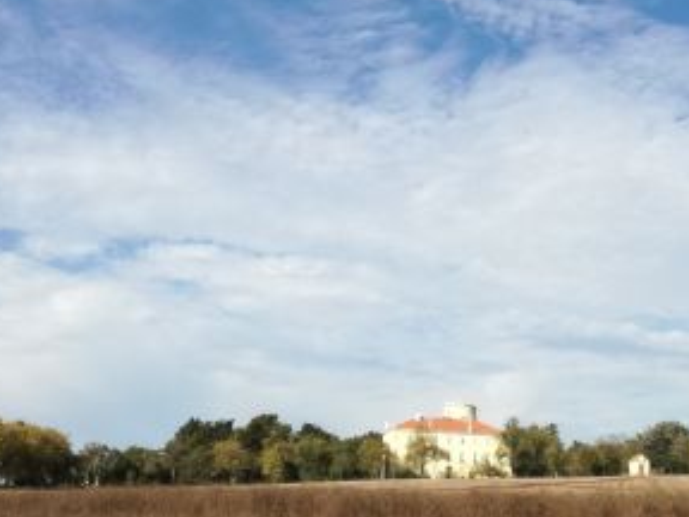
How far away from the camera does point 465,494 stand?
25036mm

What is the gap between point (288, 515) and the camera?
21.3 m

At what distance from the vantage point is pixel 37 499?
27.6 m

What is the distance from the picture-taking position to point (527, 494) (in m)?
25.0

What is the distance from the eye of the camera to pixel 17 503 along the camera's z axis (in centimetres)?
2516

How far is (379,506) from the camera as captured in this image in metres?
22.7

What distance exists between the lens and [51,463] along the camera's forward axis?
8388 cm

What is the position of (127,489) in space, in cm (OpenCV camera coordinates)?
(-611, 652, 3000)

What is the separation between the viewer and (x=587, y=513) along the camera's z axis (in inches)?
785

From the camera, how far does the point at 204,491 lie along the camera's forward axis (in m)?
28.8

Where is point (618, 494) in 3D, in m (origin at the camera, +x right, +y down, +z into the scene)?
(6.80, 5.76, 24.66)

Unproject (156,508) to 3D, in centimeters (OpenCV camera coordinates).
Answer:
(-420, 561, 2380)
